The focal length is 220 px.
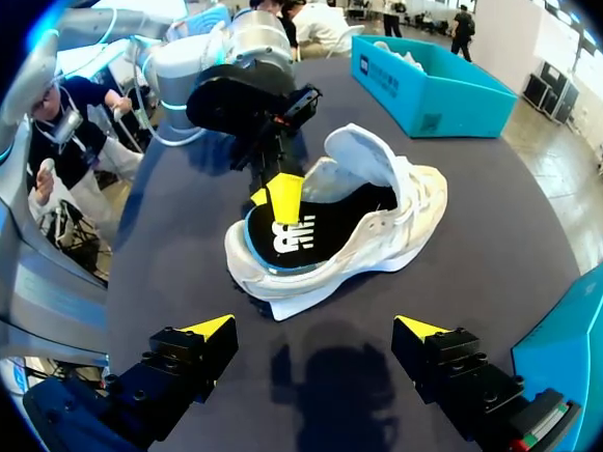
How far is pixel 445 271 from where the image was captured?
0.769 ft

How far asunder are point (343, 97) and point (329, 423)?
2.035 ft

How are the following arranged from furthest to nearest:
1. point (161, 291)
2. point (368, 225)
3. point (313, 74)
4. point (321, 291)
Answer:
point (313, 74) → point (161, 291) → point (321, 291) → point (368, 225)

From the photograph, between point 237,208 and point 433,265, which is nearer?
point 433,265

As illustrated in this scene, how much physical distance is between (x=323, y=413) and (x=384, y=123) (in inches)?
19.64

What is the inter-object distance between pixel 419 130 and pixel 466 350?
16.10 inches

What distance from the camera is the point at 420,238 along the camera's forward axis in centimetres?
21.8

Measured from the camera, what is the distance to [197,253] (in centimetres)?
29.7

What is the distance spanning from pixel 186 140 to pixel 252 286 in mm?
458

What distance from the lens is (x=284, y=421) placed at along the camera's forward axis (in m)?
0.171

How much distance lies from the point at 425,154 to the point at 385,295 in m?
0.272

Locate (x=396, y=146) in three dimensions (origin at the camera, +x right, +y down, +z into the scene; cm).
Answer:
(17.3, -14.9, 35.7)

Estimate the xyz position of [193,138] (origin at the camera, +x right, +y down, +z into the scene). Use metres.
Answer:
(-0.264, -0.216, 0.457)

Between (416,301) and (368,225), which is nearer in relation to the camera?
(368,225)

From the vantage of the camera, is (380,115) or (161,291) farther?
(380,115)

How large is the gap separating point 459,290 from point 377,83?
46.8cm

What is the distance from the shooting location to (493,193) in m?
0.282

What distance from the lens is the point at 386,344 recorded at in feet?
0.670

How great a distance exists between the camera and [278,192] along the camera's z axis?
16.8cm

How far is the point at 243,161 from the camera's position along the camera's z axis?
0.730ft

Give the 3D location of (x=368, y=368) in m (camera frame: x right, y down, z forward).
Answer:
(0.072, 0.156, 0.194)

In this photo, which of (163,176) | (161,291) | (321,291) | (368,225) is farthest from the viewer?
(163,176)

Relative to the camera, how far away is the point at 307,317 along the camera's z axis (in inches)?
9.21
